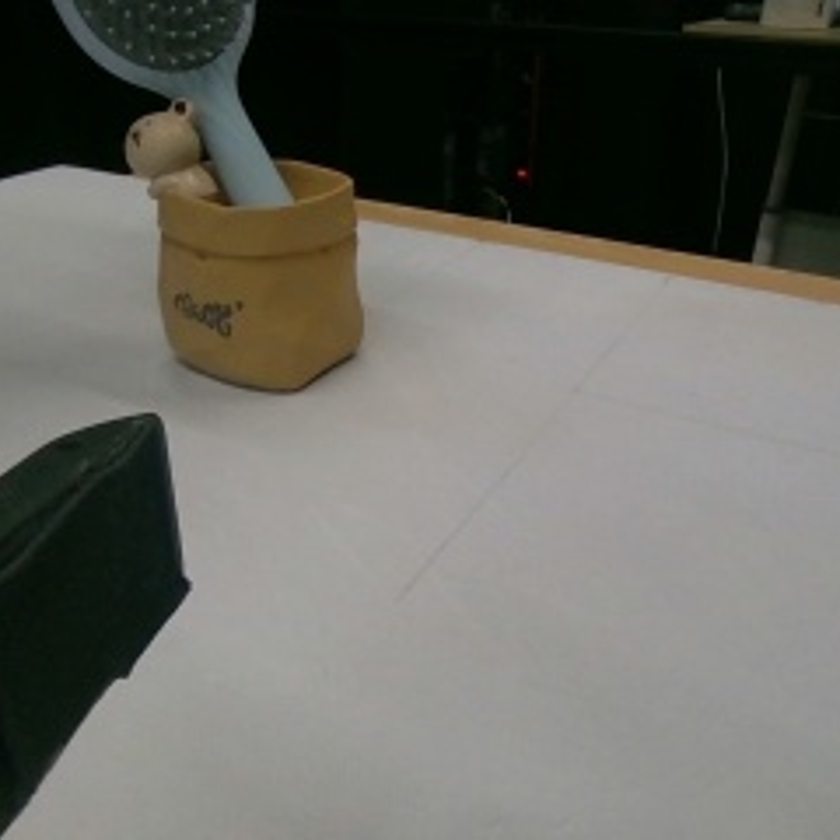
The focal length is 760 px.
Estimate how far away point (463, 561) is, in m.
0.227
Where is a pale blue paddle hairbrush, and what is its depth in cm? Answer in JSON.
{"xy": [169, 43], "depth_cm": 28.1}
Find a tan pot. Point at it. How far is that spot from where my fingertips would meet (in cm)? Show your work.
Where the fingertips would meet: at (545, 464), depth: about 11.2 cm
Tan pot: at (257, 271), depth: about 28.3 cm
Ahead = object depth - fingertip depth = 28.3 - 11.2 = 17.1 cm
Right of the fingertips: about -9.4 cm
Down from the fingertips: about -6.2 cm
Straight-line distance = sqrt(ahead^2 + right^2 + down^2) = sqrt(17.1^2 + (-9.4)^2 + (-6.2)^2) = 20.5 cm
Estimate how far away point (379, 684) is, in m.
0.188
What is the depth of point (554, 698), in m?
0.186
